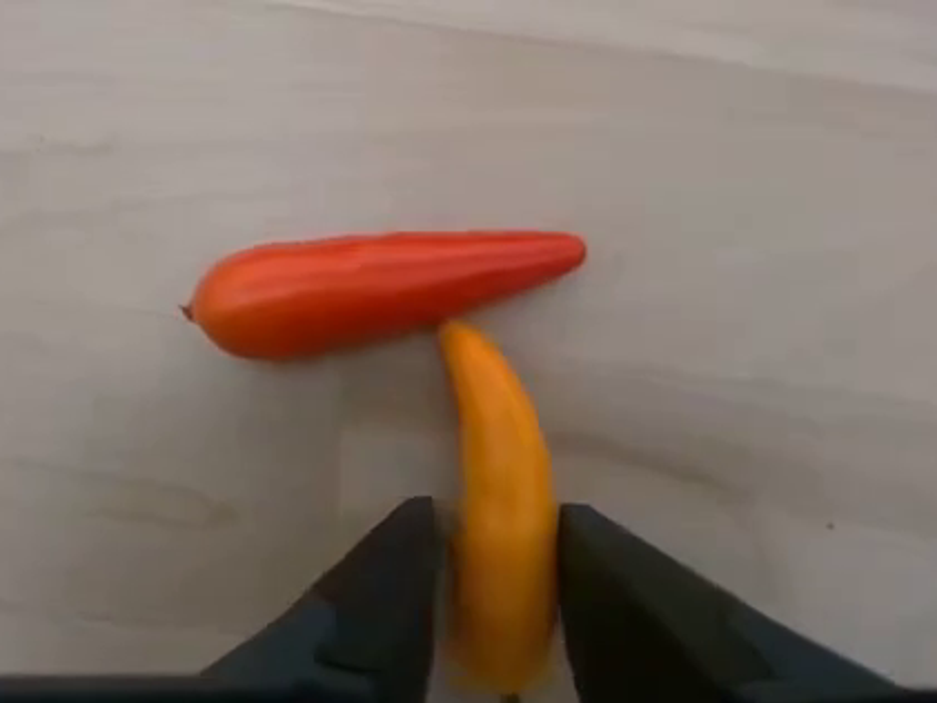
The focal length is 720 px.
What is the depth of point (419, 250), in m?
0.099
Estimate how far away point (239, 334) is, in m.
0.097
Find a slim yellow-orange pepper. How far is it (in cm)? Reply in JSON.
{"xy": [497, 535], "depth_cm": 9.7}
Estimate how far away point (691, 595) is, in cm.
7.5
